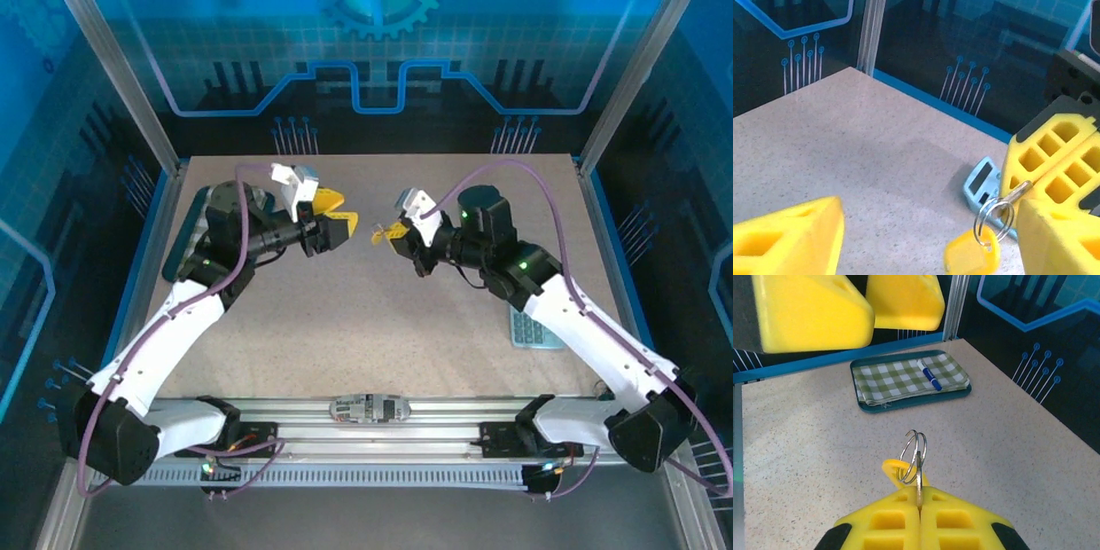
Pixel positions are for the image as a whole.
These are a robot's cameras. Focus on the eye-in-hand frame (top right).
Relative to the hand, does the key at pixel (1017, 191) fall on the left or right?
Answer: Right
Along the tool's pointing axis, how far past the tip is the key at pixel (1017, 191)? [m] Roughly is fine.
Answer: 0.05 metres
